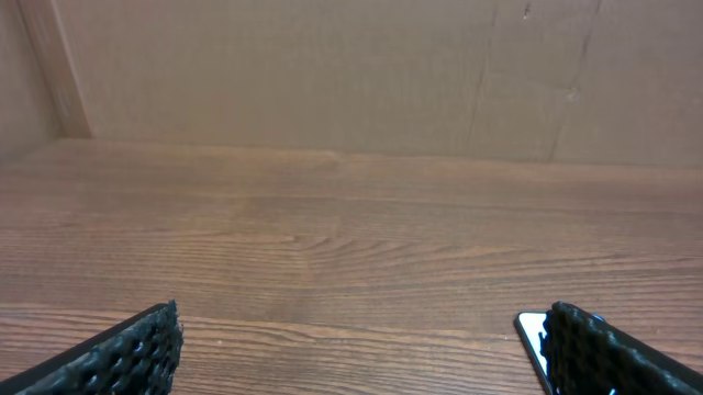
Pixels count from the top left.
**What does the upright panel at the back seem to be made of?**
It seems to be made of cardboard.

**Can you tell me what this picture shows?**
Two dark, textured gripper fingers reach over a mostly empty brown surface with a plain backdrop, and a flat, dark-edged object with a pale face is partly hidden behind the right finger.

**Please report the distance between the lens and pixel (x=60, y=330). Measure in cm.**
about 28.6 centimetres

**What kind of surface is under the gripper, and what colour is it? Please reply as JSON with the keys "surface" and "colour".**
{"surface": "wood-grain tabletop", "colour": "brown"}

**Tell me the distance from the viewpoint to the brown cardboard wall at (x=352, y=76). Measure in cm.**
about 56.6 centimetres

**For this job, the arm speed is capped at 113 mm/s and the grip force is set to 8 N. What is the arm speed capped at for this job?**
113 mm/s

**Which is farther out, pixel (x=219, y=374) or pixel (x=679, y=49)?**
pixel (x=679, y=49)

**Tell me how far into the scene pixel (x=170, y=106) sits, measured from the camera. Measure in cm.**
about 60.3 centimetres

